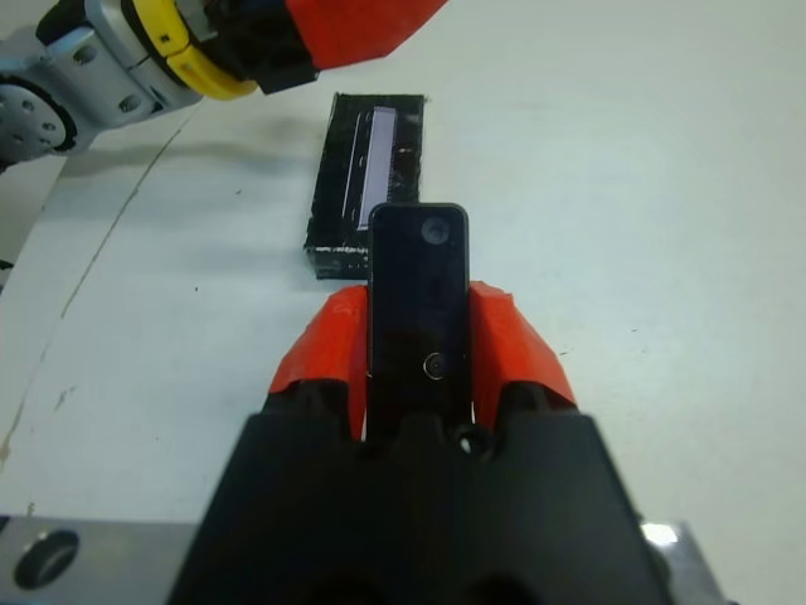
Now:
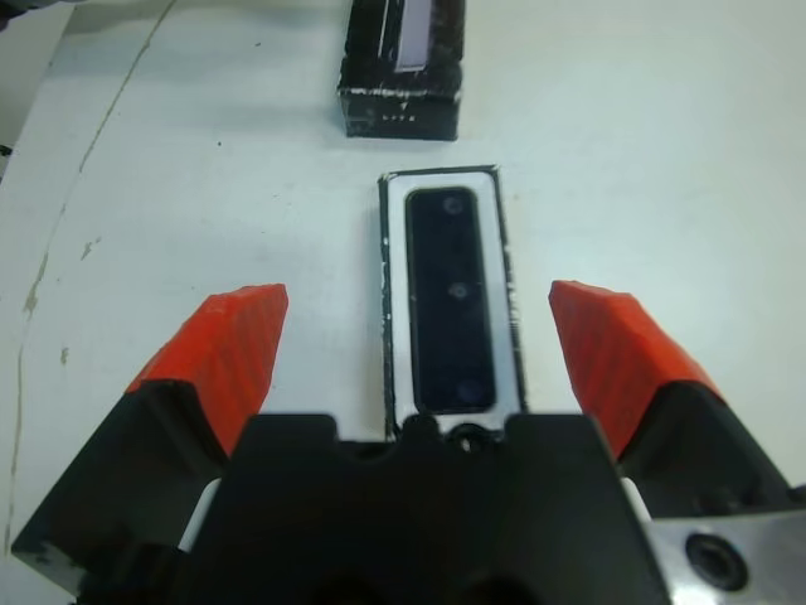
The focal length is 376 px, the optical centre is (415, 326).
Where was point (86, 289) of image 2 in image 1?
[57, 440]
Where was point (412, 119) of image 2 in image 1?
hidden
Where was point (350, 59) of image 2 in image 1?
[316, 220]
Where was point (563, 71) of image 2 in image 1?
[515, 211]
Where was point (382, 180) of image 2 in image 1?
hidden
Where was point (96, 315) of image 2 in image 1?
[64, 468]
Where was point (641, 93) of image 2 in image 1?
[588, 229]
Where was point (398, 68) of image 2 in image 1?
[360, 227]
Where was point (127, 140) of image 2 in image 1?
[110, 285]
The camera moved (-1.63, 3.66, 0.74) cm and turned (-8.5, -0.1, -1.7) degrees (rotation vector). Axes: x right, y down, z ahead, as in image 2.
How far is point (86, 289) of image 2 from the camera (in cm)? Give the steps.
In image 1: (57, 440)
Lens distortion: small
With the camera's turn undone = (57, 440) rotated by (8.5, 0.1, 1.7) degrees = (67, 371)
Shift in y = 371 - 289 = 82 px
Pixels from centre = 371 - 326 = 45 px
Depth = (focal length · move down - pixels from centre · move ahead) / shift = (376 · 3.66 - 45 · 0.74) / 82 = (1376.16 - 33.3) / 82 = 1342.86 / 82 = 16.4 cm
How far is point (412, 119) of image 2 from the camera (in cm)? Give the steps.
In image 1: hidden, so can't triangulate
Estimated depth ≈ 16.5 cm
